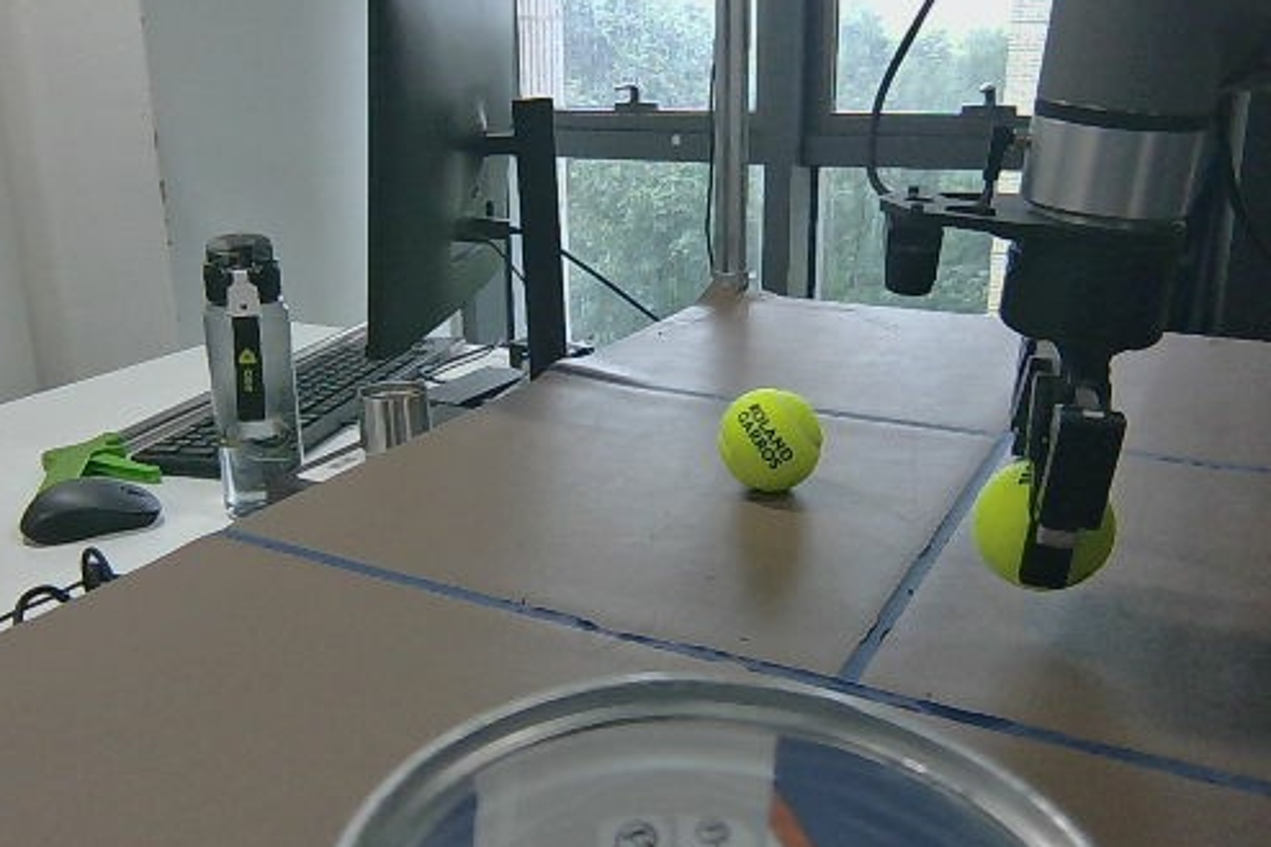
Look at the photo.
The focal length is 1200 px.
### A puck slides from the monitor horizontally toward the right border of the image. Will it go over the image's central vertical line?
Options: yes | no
yes

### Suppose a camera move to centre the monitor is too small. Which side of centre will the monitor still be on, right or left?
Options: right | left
left

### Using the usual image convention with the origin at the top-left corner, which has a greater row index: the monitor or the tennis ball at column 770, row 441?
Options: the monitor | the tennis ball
the tennis ball

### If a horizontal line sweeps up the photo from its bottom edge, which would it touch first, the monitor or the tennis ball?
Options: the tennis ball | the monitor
the tennis ball

